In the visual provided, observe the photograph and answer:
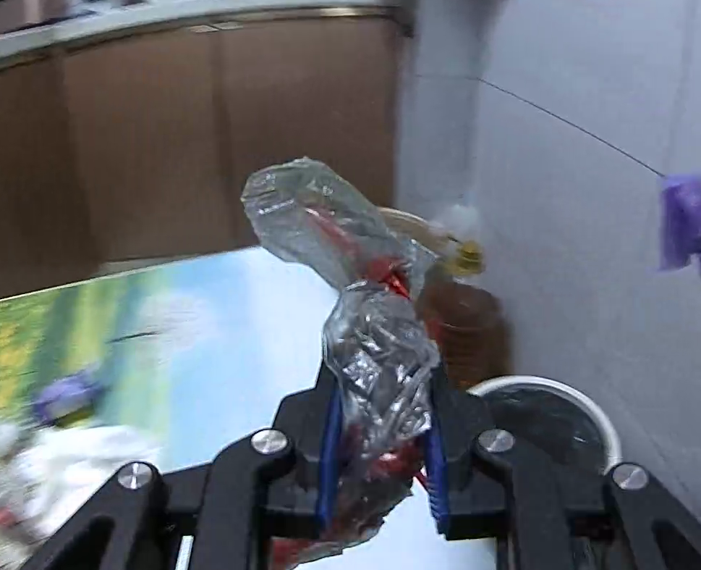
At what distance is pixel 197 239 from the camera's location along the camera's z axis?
123.8 centimetres

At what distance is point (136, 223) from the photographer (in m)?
1.18

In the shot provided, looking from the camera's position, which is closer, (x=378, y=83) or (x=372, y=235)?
(x=372, y=235)

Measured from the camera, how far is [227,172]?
1.14 m

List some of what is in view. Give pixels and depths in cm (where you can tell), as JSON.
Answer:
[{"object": "brown bottle", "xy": [465, 324], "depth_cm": 80.8}, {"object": "table", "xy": [115, 333], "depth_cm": 43.6}, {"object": "crumpled clear plastic wrapper", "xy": [346, 303]}, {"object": "purple wrapper", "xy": [690, 223], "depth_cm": 14.6}]

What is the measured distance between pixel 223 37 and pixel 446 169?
2.103 feet

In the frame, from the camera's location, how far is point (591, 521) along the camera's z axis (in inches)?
2.51

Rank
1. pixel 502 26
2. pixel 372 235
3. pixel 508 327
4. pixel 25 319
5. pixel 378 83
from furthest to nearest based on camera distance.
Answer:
pixel 378 83, pixel 508 327, pixel 502 26, pixel 25 319, pixel 372 235

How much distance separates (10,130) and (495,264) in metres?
1.13

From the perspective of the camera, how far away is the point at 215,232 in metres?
1.23

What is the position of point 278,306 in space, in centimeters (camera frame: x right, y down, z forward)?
(-7.8, 2.3, 47.6)

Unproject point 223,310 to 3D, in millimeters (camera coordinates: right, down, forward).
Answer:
(-138, 29, 470)

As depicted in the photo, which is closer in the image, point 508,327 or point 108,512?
point 108,512

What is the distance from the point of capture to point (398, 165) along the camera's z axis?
115.9 cm

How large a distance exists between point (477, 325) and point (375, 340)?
0.73 metres

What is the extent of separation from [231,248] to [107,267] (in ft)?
1.34

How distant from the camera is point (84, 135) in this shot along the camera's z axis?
3.304ft

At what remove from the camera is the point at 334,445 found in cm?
8.8
